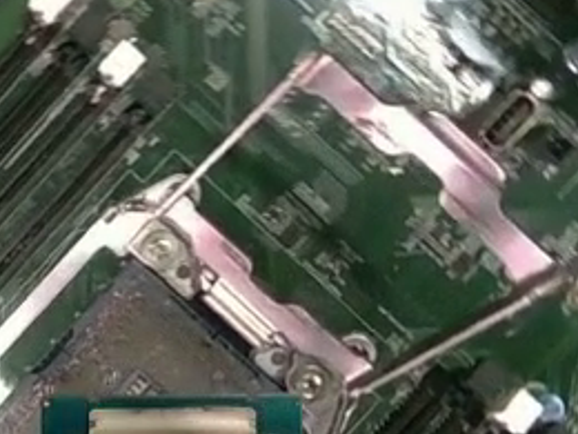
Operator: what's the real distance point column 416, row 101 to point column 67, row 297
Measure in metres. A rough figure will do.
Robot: As the crow flies, point column 416, row 101 to point column 67, row 297 is 0.09 metres.
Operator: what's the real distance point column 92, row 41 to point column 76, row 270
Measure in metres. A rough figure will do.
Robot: As the crow flies, point column 92, row 41 to point column 76, row 270 is 0.05 metres.
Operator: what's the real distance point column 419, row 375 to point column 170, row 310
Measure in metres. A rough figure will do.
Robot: As the crow flies, point column 419, row 375 to point column 170, row 310 is 0.06 metres.
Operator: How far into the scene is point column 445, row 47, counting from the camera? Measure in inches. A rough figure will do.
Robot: Point column 445, row 47 has a depth from the camera of 9 inches.
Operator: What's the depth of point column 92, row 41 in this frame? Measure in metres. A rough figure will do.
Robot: In camera coordinates, point column 92, row 41 has a depth of 0.19 metres.
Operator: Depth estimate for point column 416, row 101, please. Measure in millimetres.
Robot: In camera coordinates, point column 416, row 101 has a depth of 216 millimetres.
